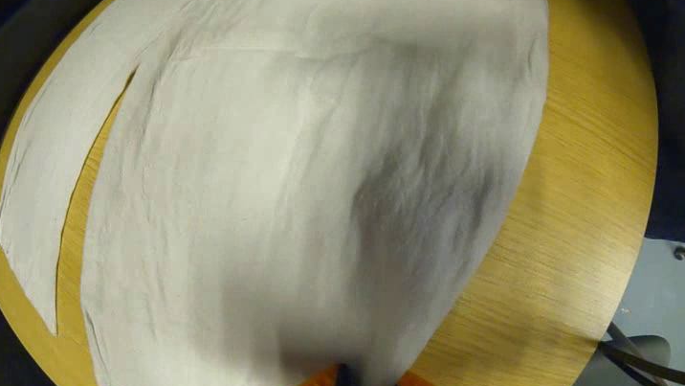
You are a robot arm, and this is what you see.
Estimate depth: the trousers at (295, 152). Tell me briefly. Close to 14.6 cm.
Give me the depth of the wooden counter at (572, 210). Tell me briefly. The wooden counter at (572, 210) sits about 12.3 cm away.
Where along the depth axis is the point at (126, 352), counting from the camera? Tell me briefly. Around 15.4 cm.
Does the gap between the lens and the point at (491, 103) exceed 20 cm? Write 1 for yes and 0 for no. 0
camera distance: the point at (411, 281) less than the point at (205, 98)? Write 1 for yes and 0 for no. 1
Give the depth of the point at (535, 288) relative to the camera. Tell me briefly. Somewhere near 12.3 cm.
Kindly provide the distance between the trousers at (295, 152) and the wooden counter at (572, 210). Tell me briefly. Somewhere around 14.2 cm.
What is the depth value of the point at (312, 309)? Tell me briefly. I'd estimate 13.9 cm.
